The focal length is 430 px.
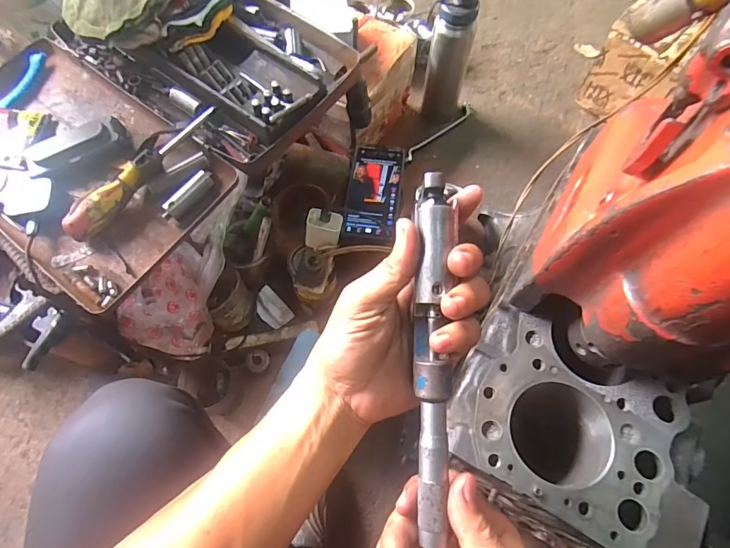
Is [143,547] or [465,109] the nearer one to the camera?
[143,547]

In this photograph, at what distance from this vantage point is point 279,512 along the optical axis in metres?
0.257

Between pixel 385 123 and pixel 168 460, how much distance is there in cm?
77.5

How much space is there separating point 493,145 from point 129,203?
2.465 feet

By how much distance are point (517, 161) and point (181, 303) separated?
72.4cm

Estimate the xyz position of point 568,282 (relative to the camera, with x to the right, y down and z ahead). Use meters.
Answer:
(0.178, 0.008, 0.386)

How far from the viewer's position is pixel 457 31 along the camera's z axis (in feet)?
2.632

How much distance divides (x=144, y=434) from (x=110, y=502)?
47mm

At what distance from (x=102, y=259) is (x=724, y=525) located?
909 millimetres

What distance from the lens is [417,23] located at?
100.5 centimetres

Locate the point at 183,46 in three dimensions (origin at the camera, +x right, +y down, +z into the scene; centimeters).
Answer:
(-20.9, -26.0, 49.9)

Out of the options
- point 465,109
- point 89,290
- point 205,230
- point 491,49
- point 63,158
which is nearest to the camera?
point 89,290

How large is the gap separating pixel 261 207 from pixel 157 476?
1.569 feet

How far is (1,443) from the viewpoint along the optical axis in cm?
69.3

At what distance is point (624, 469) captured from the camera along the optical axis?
400 millimetres

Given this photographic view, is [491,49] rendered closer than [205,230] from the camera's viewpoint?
No

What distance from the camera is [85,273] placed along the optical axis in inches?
16.83

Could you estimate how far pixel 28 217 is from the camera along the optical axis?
1.429 feet

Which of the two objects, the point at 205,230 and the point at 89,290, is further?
the point at 205,230

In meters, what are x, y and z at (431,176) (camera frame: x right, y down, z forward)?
(0.039, -0.057, 0.260)

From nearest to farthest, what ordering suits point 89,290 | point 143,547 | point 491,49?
point 143,547
point 89,290
point 491,49

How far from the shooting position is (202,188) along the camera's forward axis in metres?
0.451

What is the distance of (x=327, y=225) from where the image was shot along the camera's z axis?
59.0cm
